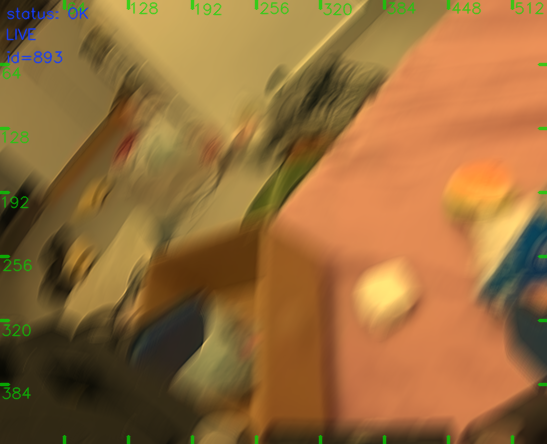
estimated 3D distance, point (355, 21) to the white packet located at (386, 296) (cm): 133.8
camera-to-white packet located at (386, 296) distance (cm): 35.4
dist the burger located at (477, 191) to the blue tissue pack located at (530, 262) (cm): 8.7
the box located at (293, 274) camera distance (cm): 38.1
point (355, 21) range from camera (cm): 146.2
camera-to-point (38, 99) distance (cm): 208.8
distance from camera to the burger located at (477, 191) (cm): 34.3
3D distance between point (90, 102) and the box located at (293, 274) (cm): 217.9
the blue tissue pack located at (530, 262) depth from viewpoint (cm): 27.4
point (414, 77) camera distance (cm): 50.2
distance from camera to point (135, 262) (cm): 148.3
